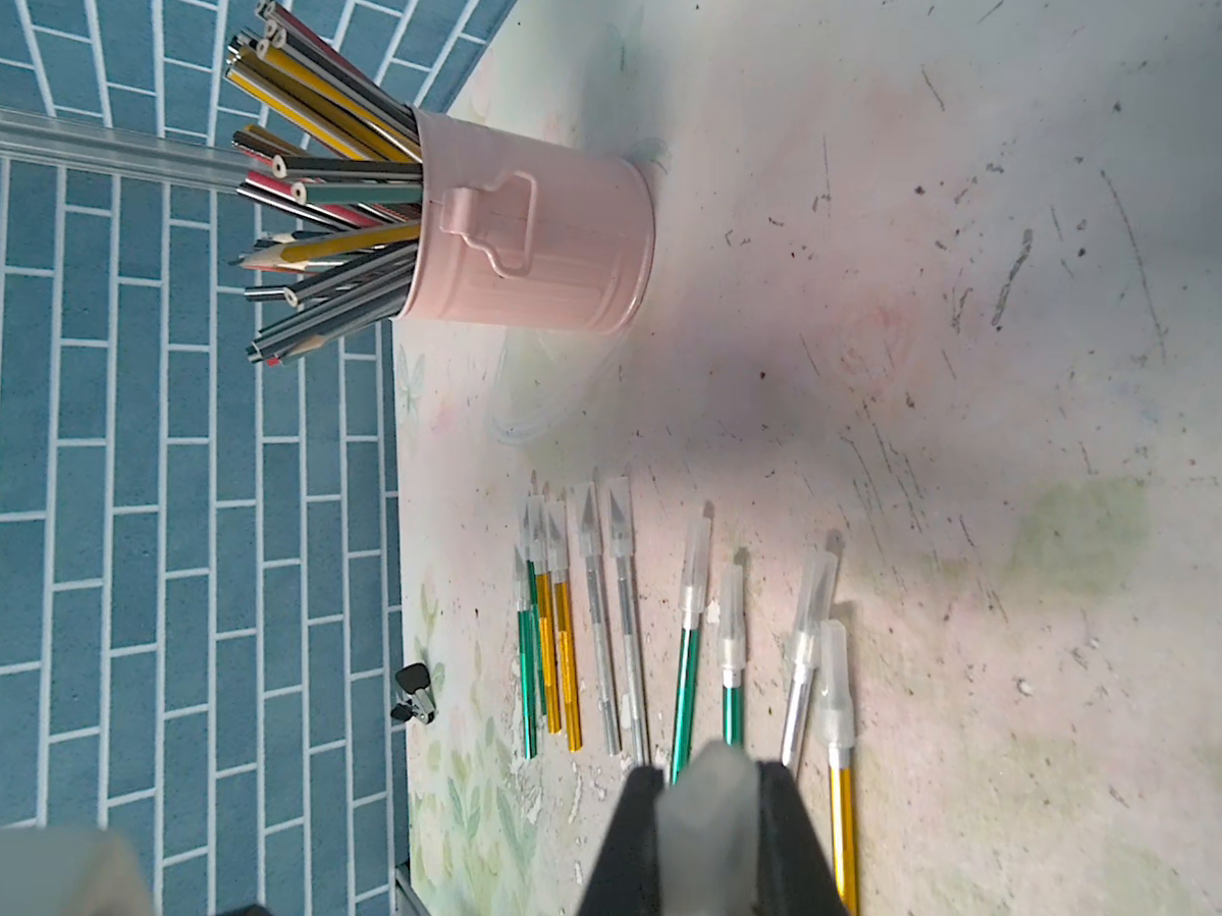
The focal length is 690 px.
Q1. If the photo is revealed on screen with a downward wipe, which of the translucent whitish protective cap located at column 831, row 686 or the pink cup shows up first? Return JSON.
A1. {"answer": "the pink cup"}

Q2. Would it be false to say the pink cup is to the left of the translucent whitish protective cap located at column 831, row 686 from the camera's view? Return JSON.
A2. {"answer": "no"}

